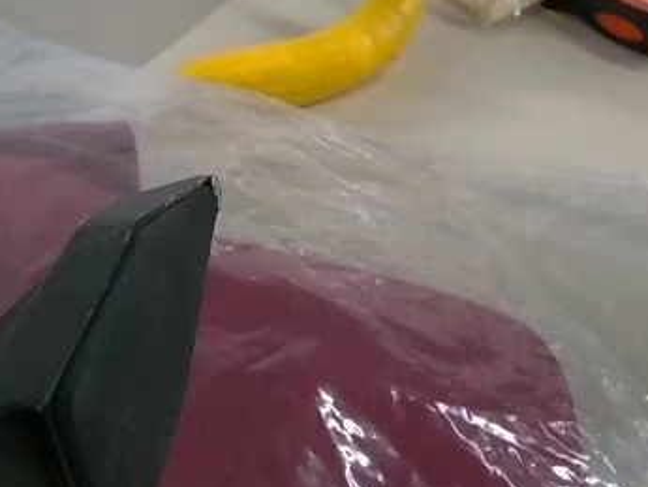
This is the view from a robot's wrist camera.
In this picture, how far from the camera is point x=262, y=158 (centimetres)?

Close to 25.5cm.

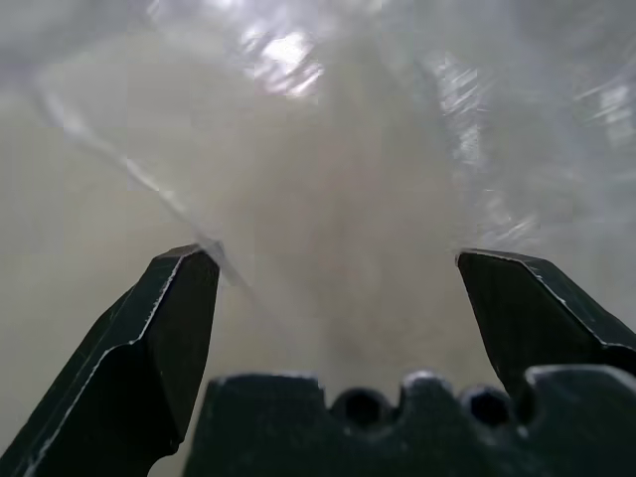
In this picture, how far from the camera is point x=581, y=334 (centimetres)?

Close to 6.0cm.

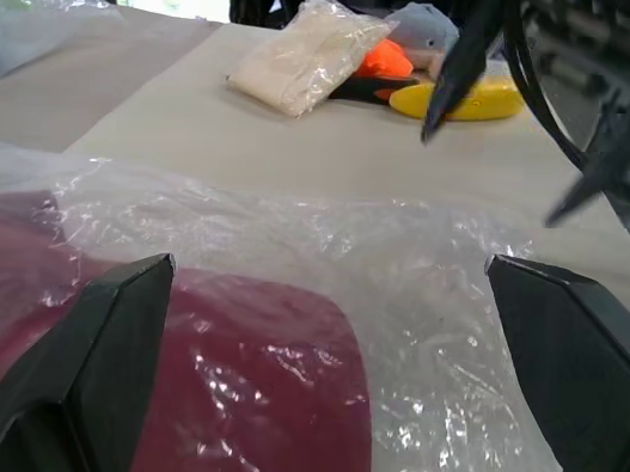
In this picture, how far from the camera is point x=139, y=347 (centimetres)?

Close to 7.9cm.

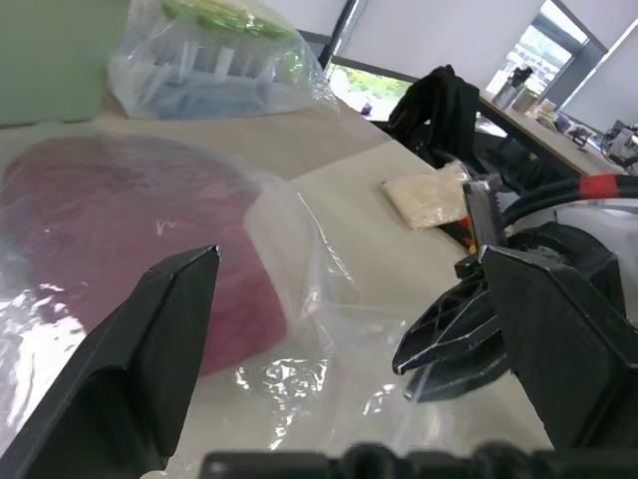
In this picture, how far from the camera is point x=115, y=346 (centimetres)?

Close to 6.1cm.

